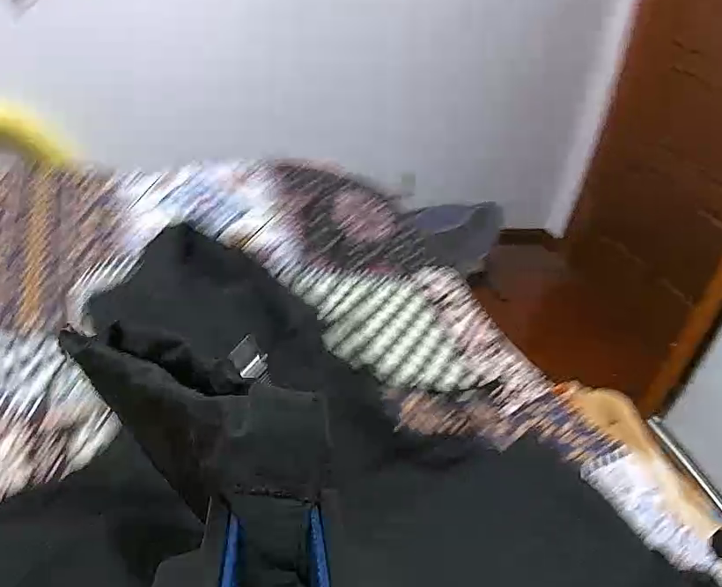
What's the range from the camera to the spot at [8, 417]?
34.7 cm.
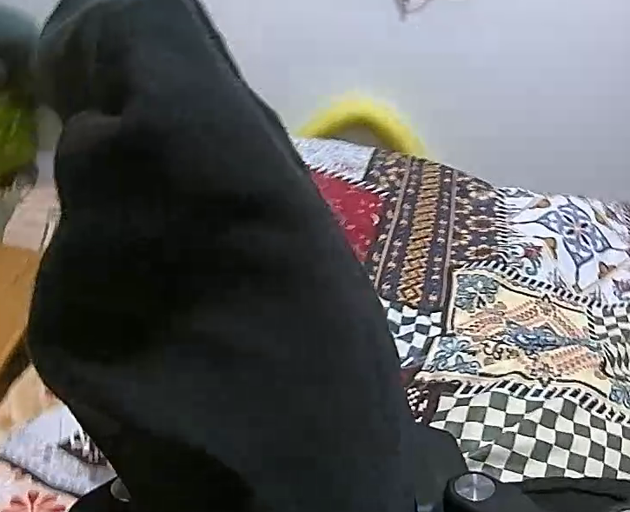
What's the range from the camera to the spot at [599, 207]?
67.1 cm.
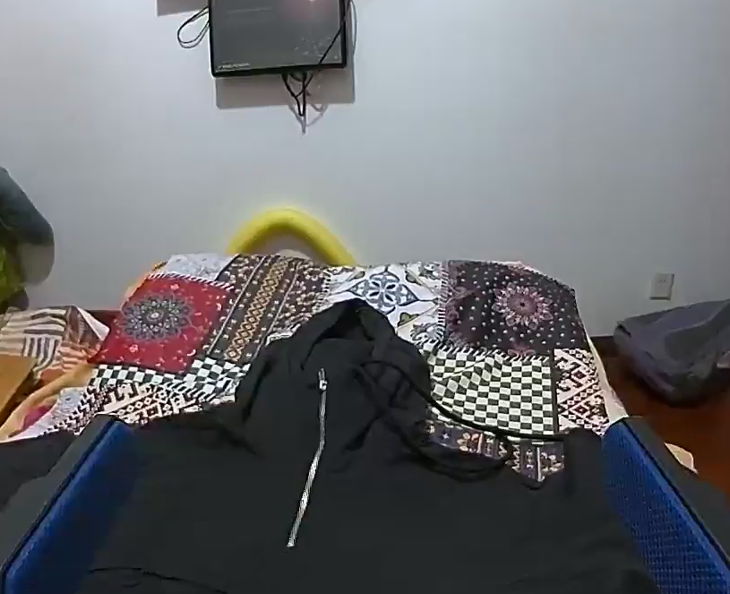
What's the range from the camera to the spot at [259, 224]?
165.6 cm.
